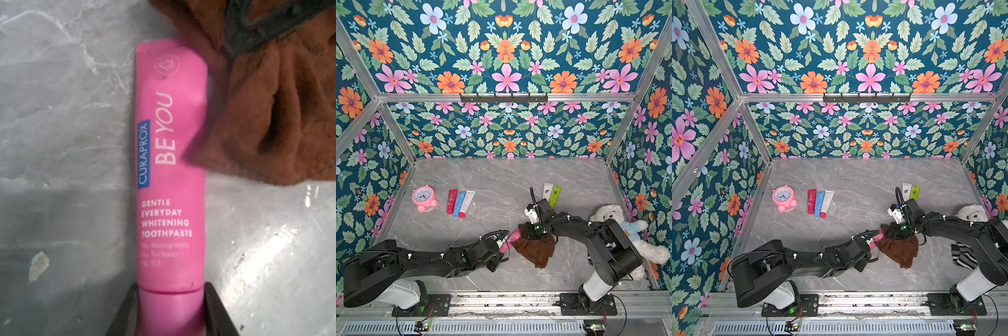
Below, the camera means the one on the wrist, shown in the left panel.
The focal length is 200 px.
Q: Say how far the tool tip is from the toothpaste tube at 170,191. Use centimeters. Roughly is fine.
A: Estimated at 5 centimeters.
